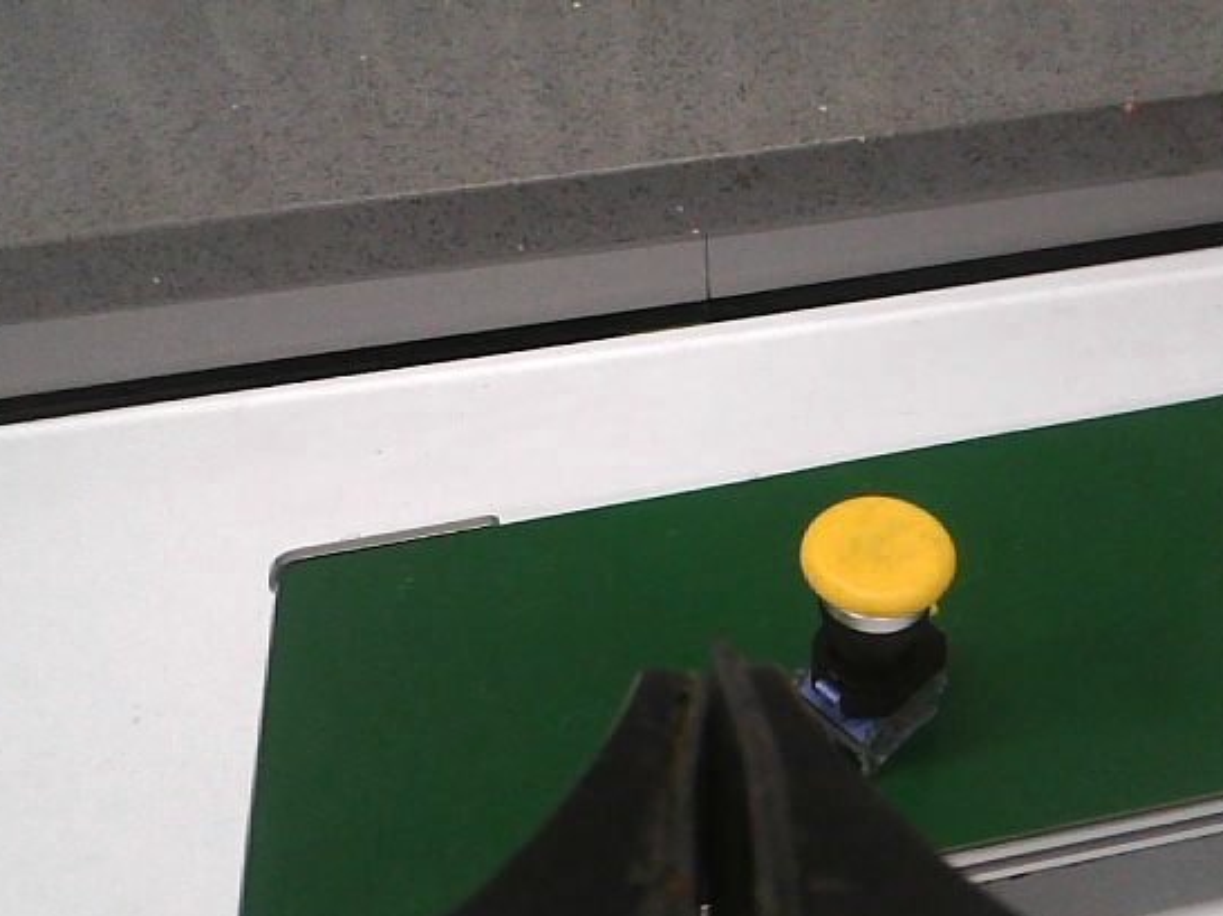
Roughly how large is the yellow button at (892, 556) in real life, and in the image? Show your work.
Physical size ≈ 3.6 cm
Edges: (800, 556), (955, 556)
Size in the image = 955 - 800 = 155 px
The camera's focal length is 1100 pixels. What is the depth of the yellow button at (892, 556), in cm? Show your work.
Depth = focal length × physical size / size in the image = 1100 × 3.6 / 155 = 25.5 cm
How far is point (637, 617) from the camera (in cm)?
35.5
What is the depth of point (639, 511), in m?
0.387
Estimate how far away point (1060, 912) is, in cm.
33.3
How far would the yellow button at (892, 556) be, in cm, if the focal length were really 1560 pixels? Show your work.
Depth = focal length × physical size / size in the image = 1560 × 3.6 / 155 = 36.2 cm
